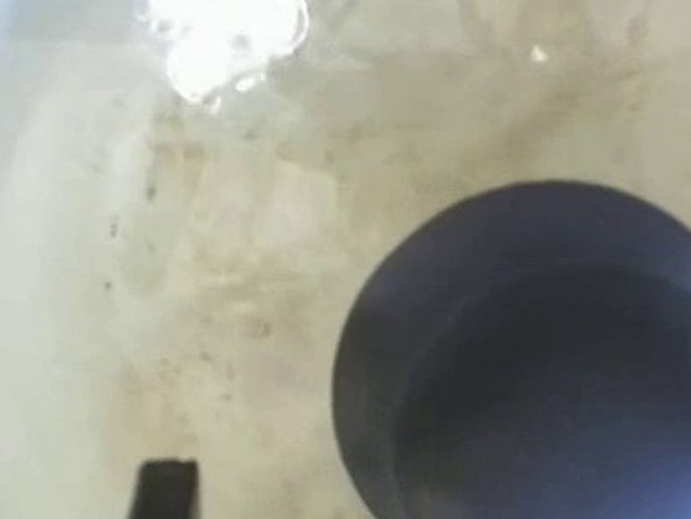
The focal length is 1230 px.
Could you figure out which of the grey-blue knob at 552,424 and point 253,275 is farther away?
A. point 253,275
B. the grey-blue knob at 552,424
A
Which one is less deep in the scene, point 628,246 or point 283,367?
A. point 628,246
B. point 283,367
A
Depth comparison between point 209,236 and point 579,307: which is farther?
A. point 209,236
B. point 579,307
A
Going by depth from the camera, is point 487,506 the nearer one relative to point 81,2?
A. Yes
B. No
A
how far away is the grey-blue knob at 552,424 from point 283,367
A. 18.7 centimeters
B. 12.1 centimeters
B
